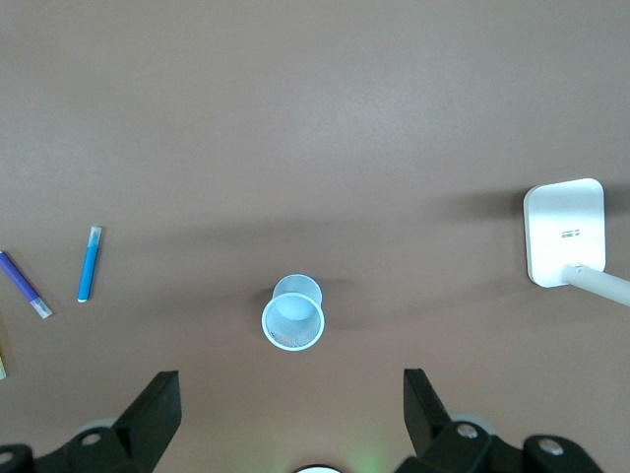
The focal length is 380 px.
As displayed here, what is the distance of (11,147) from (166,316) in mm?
364

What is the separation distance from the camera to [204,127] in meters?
0.59

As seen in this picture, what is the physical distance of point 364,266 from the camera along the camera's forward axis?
633mm

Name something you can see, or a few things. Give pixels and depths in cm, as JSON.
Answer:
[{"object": "blue cup", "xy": [293, 314], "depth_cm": 63.7}, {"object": "blue marker", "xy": [89, 264], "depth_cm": 62.1}]

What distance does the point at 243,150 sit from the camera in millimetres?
597

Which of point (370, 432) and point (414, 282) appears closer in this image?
point (414, 282)

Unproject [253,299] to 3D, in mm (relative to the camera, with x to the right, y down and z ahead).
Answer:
(-108, 103, 646)

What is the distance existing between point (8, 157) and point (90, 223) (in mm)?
159

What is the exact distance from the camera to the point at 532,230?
0.60m

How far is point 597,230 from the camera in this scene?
1.973 ft

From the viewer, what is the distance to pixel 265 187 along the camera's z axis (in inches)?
23.96

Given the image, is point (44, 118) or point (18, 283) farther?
point (18, 283)

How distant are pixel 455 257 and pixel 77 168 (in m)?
0.63

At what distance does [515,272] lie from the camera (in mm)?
633

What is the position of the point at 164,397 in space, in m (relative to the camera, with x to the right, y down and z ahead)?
(-0.054, 0.057, 0.134)

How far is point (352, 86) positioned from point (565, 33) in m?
0.32

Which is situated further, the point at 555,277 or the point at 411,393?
the point at 555,277

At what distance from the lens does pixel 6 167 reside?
60.5cm
